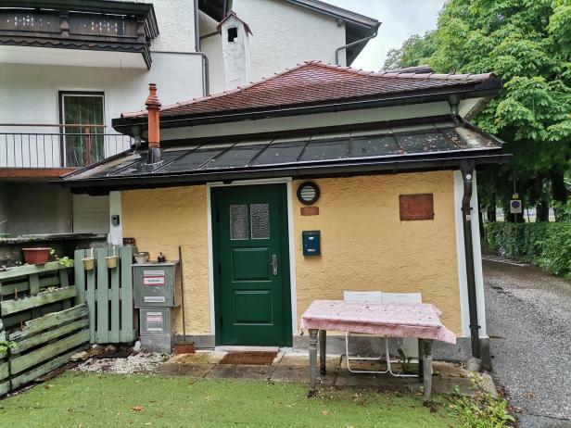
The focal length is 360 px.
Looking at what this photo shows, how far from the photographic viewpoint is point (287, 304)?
5.23 meters

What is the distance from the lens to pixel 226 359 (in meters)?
4.98

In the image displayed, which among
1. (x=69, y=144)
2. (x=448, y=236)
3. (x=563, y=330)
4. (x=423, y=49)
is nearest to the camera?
(x=448, y=236)

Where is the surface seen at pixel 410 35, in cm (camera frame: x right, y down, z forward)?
(892, -1277, 2584)

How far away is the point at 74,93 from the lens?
10.5m

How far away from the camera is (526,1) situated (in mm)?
11430

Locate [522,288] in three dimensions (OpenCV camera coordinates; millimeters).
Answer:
(6263, 1973, 9547)

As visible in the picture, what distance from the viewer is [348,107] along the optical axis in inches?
226

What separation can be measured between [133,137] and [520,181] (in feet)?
49.9

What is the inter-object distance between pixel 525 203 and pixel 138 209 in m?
17.7

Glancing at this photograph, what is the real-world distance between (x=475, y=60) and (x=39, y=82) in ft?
44.2

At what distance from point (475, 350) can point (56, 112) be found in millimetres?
11510

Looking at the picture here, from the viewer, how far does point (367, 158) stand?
4.57 m

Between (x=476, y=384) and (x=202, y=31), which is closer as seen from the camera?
(x=476, y=384)

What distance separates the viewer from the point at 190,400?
380 cm

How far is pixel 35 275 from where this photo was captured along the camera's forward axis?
465 centimetres

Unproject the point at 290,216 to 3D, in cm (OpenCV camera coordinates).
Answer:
(7, 3, 521)

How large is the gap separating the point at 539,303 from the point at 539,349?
3.30m

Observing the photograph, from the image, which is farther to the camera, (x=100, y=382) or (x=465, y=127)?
(x=465, y=127)

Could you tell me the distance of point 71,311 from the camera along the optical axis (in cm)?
500

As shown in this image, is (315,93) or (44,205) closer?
(315,93)

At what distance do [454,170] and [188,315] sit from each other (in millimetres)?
4286

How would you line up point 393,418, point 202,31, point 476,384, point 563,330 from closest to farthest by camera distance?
point 393,418 < point 476,384 < point 563,330 < point 202,31
